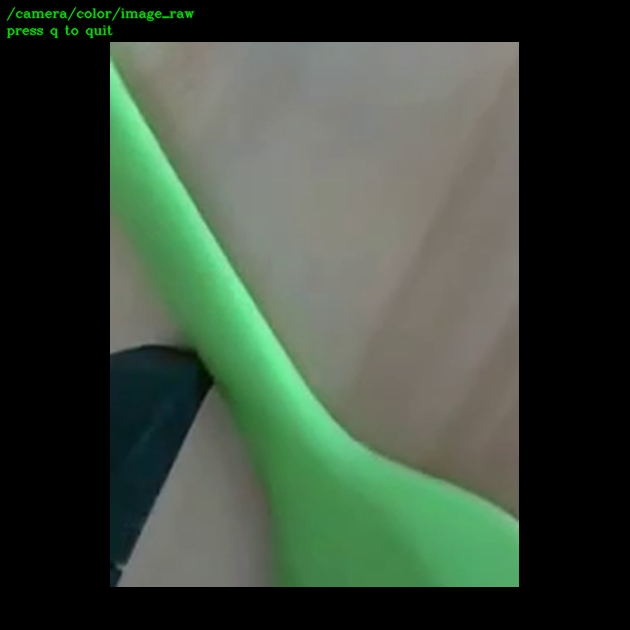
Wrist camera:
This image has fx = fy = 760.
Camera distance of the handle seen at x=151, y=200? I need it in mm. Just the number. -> 107
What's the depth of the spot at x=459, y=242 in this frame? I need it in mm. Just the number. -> 90
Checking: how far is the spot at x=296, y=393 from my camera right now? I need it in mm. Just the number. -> 98
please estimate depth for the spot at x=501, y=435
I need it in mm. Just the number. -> 87
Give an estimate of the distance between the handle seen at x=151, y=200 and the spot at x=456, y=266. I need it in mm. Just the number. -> 44
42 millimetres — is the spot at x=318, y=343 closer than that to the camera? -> no
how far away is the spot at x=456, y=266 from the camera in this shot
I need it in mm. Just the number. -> 90
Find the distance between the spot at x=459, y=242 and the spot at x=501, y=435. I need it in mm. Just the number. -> 21
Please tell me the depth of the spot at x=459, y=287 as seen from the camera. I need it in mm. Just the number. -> 90
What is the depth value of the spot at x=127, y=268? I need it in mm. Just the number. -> 113
